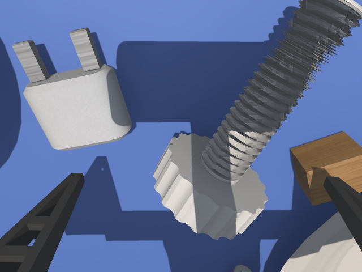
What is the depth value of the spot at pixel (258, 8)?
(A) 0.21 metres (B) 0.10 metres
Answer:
B
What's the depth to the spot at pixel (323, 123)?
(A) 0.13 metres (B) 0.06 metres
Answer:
A
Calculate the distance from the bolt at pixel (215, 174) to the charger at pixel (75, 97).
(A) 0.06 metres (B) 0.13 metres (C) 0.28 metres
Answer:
A
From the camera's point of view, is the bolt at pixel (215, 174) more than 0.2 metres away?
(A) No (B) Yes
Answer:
A
